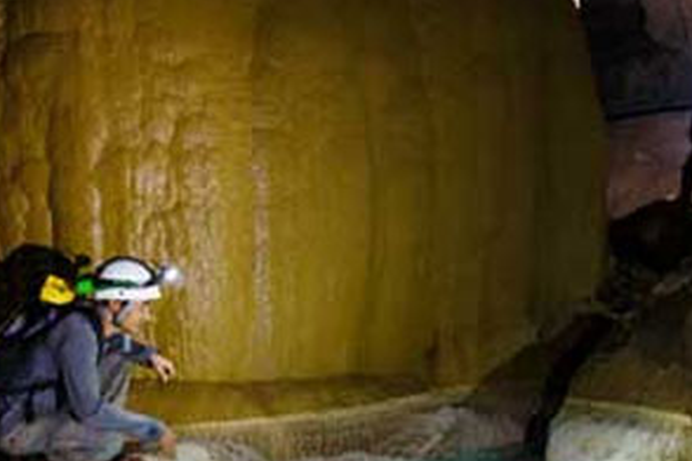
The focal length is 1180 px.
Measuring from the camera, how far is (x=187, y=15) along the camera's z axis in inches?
288

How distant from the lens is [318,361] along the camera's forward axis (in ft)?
24.4

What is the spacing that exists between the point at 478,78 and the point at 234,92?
1780 mm

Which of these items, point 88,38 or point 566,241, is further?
point 566,241

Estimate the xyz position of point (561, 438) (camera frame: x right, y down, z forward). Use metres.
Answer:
(1.24, 1.20, 6.68)

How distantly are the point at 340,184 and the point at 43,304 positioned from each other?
229cm

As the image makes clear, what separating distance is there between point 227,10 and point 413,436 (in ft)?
9.42

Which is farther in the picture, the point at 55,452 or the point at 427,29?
the point at 427,29

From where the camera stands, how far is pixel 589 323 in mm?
8758

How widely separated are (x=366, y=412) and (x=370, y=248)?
107 centimetres

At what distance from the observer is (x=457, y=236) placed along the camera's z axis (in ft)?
26.2

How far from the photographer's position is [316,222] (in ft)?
24.4

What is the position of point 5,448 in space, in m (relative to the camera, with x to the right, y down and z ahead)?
(-1.60, 1.03, 5.57)

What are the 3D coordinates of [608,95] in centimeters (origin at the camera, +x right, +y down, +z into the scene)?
(455, -234, 2049)

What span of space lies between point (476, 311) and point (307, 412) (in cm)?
160

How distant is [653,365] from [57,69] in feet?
12.8

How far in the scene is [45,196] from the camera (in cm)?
709

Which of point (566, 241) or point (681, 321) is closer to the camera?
point (681, 321)

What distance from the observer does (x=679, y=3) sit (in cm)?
1844

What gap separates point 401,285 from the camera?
25.4ft

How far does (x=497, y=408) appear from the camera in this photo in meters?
7.77

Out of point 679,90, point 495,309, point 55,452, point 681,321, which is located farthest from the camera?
point 679,90

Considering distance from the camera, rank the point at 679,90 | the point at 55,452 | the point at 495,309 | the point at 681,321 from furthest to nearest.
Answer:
1. the point at 679,90
2. the point at 495,309
3. the point at 681,321
4. the point at 55,452
